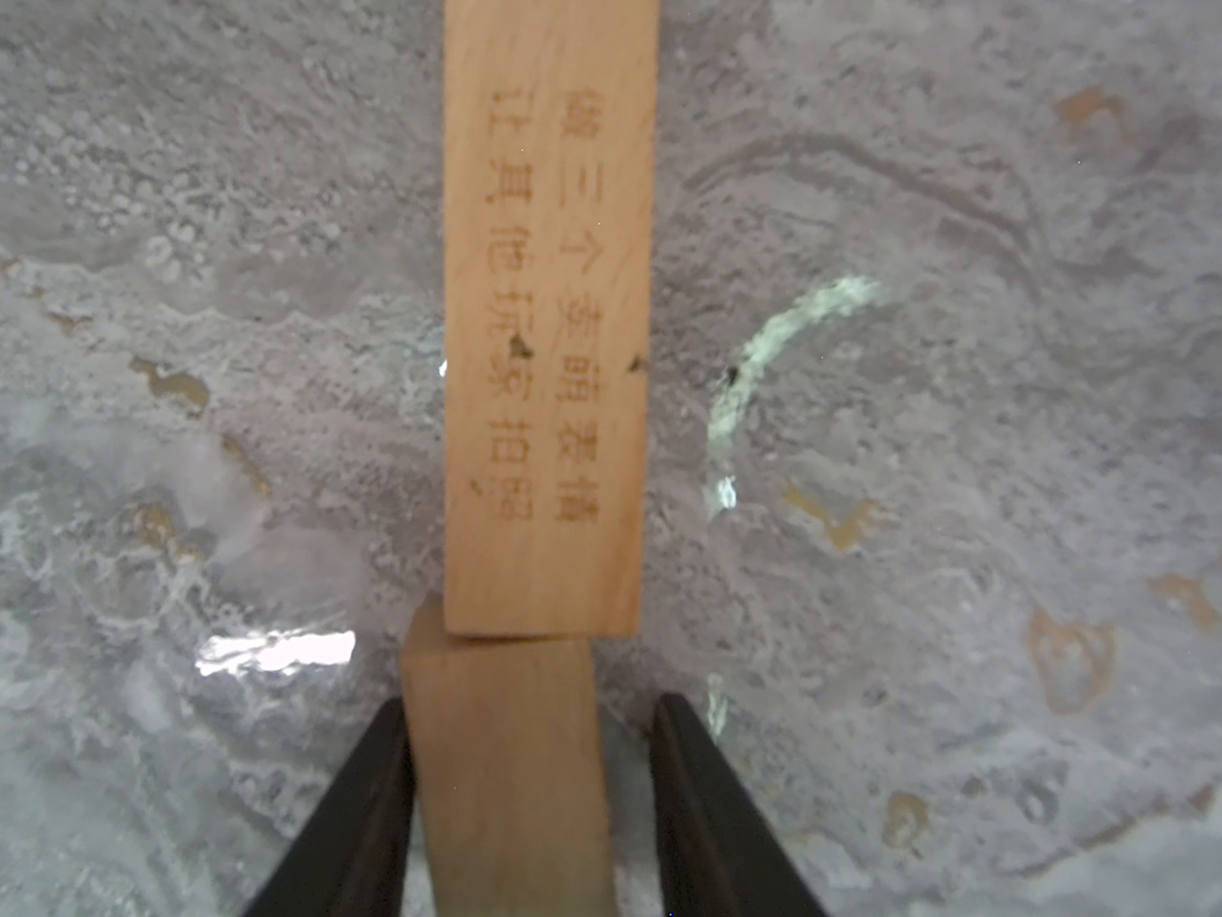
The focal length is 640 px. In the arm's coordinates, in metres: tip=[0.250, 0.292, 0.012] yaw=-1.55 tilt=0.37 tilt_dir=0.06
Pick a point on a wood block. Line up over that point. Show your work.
Wood block: at (504, 797)
Spot straight below the gripper: (530, 735)
Gap right in the image ≈ -0.003 m
Gap up in the image ≈ 0.001 m
Image right, in the arm's axes = (cos(yaw), sin(yaw)) = (cos(-1.55), sin(-1.55)) = (0.021, -1.000)
Image up, in the arm's axes = (-sin(yaw), cos(yaw)) = (1.000, 0.021)
Move = gap right * image right + gap up * image up = -0.003 * (0.021, -1.000) + 0.001 * (1.000, 0.021) = (0.001, 0.003) m
New position = tip + move = (0.250, 0.292) + (0.001, 0.003) = (0.251, 0.295) m
Length of the move = sqrt(0.001^2 + 0.003^2) = 0.003 m
Lined up to begin with (within 0.02 m)? 0.003 < 0.02, so yes
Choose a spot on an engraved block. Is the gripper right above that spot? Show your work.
Engraved block: at (546, 307)
Spot straight below the gripper: (530, 735)
Gap right in the image ≈ 0.001 m
Gap up in the image ≈ 0.059 m
Image right, in the arm's axes = (cos(yaw), sin(yaw)) = (cos(-1.55), sin(-1.55)) = (0.021, -1.000)
Image up, in the arm's axes = (-sin(yaw), cos(yaw)) = (1.000, 0.021)
Move = gap right * image right + gap up * image up = 0.001 * (0.021, -1.000) + 0.059 * (1.000, 0.021) = (0.059, 0.000) m
New position = tip + move = (0.250, 0.292) + (0.059, 0.000) = (0.309, 0.292) m
Length of the move = sqrt(0.059^2 + 0.000^2) = 0.059 m
Lined up (within 0.02 m)? 0.059 >= 0.02, so no
